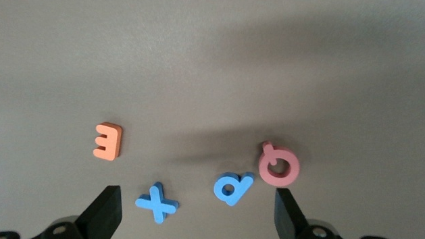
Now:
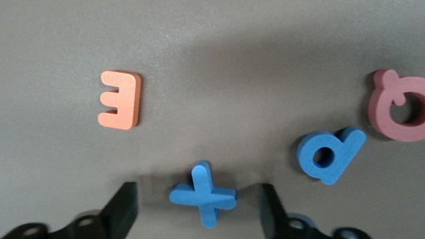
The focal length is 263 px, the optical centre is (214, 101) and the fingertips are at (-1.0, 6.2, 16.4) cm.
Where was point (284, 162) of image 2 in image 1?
[206, 189]
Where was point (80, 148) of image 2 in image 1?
[79, 167]
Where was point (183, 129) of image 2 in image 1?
[147, 162]
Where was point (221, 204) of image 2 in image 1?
[166, 210]
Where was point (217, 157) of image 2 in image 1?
[167, 181]
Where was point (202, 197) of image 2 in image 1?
[155, 204]
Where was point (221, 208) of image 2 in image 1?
[166, 212]
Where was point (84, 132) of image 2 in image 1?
[83, 159]
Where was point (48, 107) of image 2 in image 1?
[60, 141]
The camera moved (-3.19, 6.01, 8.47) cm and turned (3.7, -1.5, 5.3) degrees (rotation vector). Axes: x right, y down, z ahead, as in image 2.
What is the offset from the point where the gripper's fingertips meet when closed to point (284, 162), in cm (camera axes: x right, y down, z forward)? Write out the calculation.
Same point in image 1: (206, 189)
Lens distortion: small
Without the rotation = (206, 189) rotated by (-3.7, 1.5, -5.3) degrees = (222, 208)
Parallax in x = 222 - 284 = -62 px
Pixels from centre = 222 - 214 = 8 px
Depth = (focal length * move right - pixels from centre * move ahead) / parallax = (263 * (-3.19) - 8 * 8.47) / (-62) = (-838.97 - 67.76) / (-62) = -906.73 / (-62) = 14.6 cm
Right of the camera = (x - centre x) * depth / focal length = (284 - 214) * 14.6 / 263 = 3.9 cm
Down from the camera = (y - centre y) * depth / focal length = (162 - 101) * 14.6 / 263 = 3.4 cm
Offset = (right, down, depth) - fingertips = (3.9, 3.4, 14.6) - (-1.0, 6.2, 16.4) = (4.9, -2.8, -1.8) cm
Would closing now pinch that exact spot? no
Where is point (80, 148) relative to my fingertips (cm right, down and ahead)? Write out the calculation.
Same point in image 1: (79, 167)
Lens distortion: small
Without the rotation = (79, 167) rotated by (-3.7, 1.5, -5.3) degrees = (92, 196)
Parallax in y = 196 - 148 = 48 px
Pixels from centre = 196 - 101 = 95 px
Depth = (focal length * move down - pixels from centre * move ahead) / parallax = (263 * 6.01 - 95 * 8.47) / 48 = (1580.63 - 804.65) / 48 = 775.98 / 48 = 16.2 cm
Right of the camera = (x - centre x) * depth / focal length = (80 - 214) * 16.2 / 263 = -8.3 cm
Down from the camera = (y - centre y) * depth / focal length = (148 - 101) * 16.2 / 263 = 2.9 cm
Offset = (right, down, depth) - fingertips = (-8.3, 2.9, 16.2) - (-1.0, 6.2, 16.4) = (-7.3, -3.3, -0.2) cm
Would closing now pinch that exact spot? no
